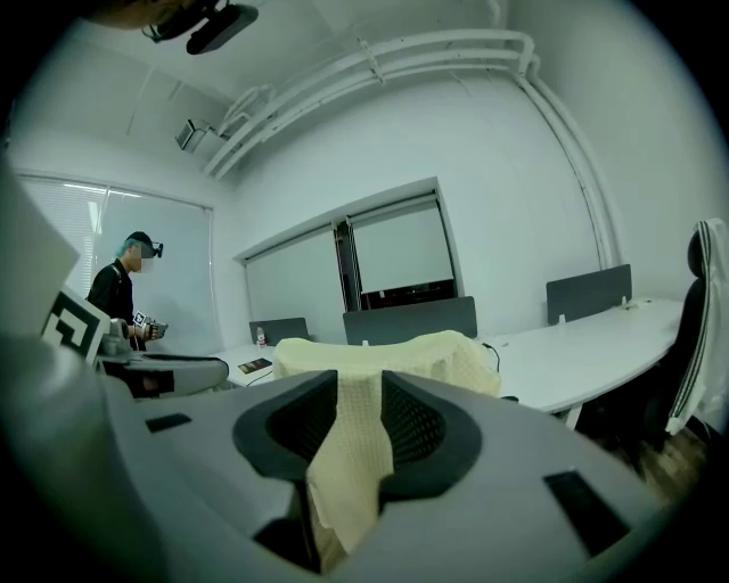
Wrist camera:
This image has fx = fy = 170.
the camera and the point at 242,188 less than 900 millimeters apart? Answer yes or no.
No.

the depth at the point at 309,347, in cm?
25.4 centimeters.

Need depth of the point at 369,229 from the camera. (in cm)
129.8 centimeters.

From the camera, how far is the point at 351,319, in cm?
109.5 centimeters.

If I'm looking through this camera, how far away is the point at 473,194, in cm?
85.6 centimeters.

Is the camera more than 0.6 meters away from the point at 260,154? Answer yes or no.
Yes.

